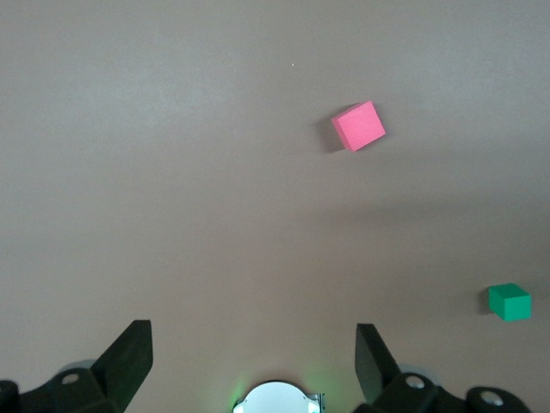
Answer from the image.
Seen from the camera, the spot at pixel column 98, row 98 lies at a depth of 0.60 m.
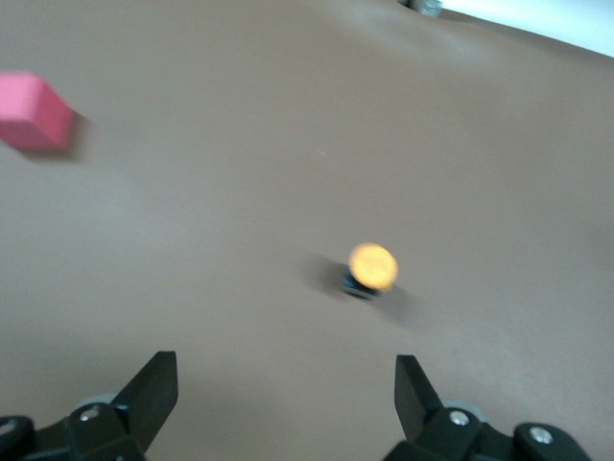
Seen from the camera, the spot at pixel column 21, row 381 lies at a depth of 0.37 m.
